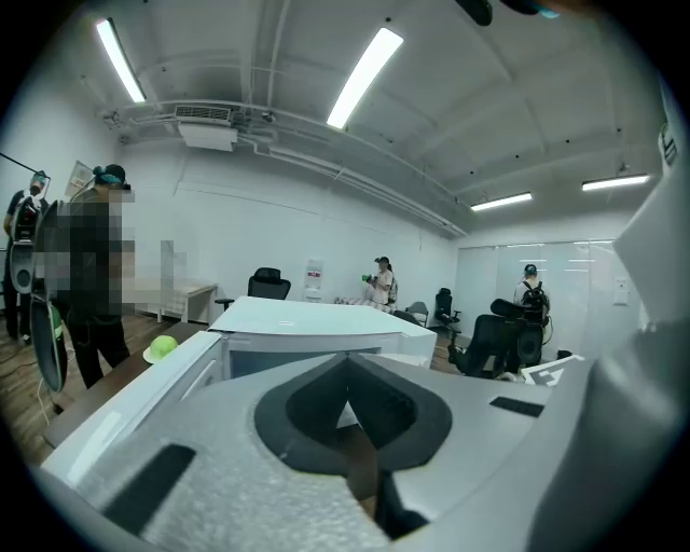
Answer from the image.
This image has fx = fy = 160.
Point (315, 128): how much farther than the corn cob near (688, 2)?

No corn cob in this image

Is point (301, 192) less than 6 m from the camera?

Yes

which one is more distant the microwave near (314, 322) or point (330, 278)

Point (330, 278)

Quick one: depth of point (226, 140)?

1.64 m

